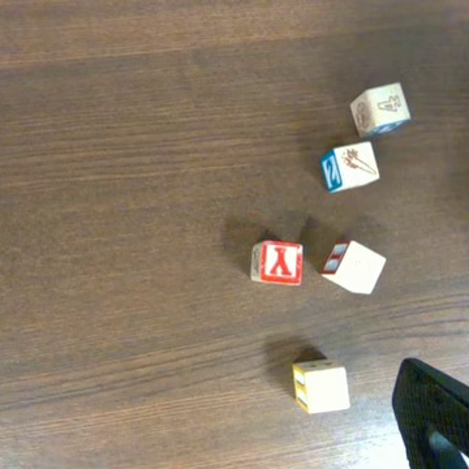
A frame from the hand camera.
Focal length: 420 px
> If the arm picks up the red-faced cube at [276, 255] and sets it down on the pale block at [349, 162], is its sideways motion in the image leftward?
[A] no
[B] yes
[A]
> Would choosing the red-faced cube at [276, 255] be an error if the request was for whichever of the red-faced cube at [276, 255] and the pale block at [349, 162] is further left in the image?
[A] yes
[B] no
[B]
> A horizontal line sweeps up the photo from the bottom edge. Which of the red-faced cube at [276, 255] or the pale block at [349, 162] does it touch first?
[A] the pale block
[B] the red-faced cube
[B]
